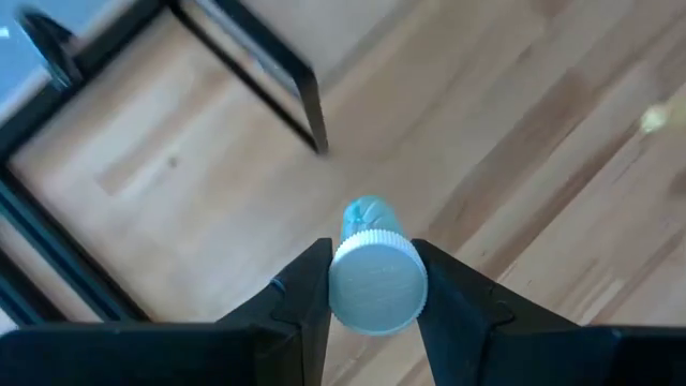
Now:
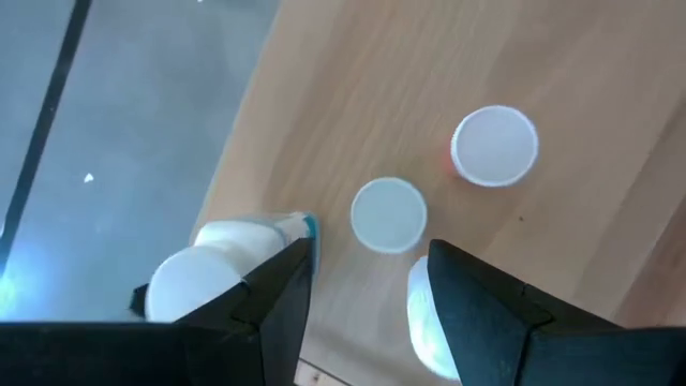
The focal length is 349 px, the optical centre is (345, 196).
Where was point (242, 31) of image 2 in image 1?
out of view
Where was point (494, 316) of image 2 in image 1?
on the gripper
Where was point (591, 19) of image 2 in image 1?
out of view
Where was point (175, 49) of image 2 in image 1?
out of view
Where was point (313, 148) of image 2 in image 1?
out of view
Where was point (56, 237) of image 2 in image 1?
out of view
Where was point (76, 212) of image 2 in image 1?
out of view
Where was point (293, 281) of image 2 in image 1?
on the gripper
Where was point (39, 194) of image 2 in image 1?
out of view
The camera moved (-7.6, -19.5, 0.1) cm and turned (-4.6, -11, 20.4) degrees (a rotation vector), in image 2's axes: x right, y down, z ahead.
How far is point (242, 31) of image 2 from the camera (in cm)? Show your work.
In image 1: out of view, so can't triangulate
Depth by eye ≈ 121.8 cm
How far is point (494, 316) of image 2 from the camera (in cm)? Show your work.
In image 1: it moves with the camera, so can't triangulate
Depth by eye ≈ 7.0 cm
